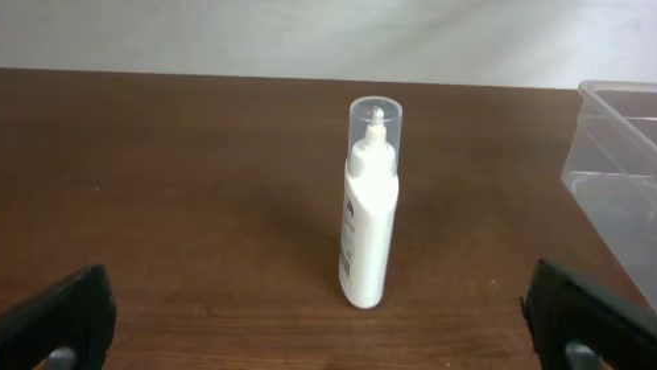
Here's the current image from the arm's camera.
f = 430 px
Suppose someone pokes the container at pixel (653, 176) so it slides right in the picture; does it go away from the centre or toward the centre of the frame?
Away from the centre.

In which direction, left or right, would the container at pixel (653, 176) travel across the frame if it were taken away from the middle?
Right.

